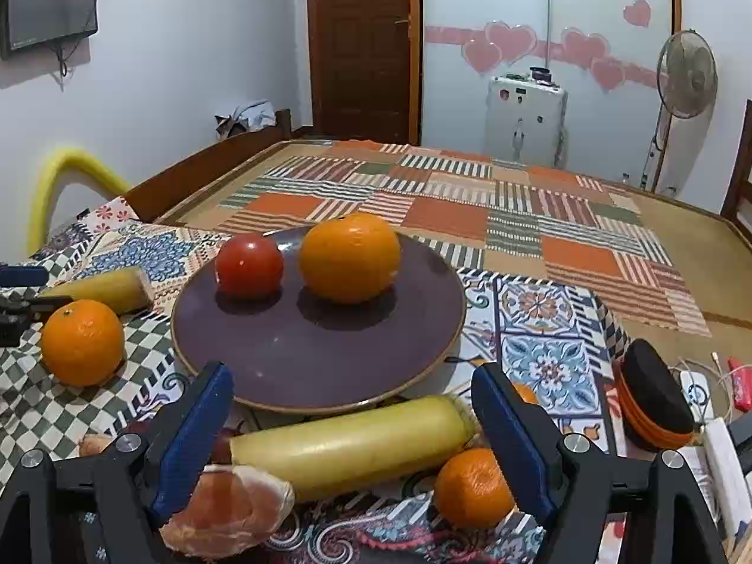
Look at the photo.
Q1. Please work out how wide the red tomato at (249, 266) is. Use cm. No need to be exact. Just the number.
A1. 5

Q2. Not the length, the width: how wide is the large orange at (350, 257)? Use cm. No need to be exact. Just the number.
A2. 7

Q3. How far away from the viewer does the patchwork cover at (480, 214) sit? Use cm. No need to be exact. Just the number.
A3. 82

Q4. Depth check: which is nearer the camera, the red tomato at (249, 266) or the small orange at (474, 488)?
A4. small orange

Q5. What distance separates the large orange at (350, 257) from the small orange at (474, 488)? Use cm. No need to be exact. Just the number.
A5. 15

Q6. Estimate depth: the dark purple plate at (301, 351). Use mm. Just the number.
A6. 220

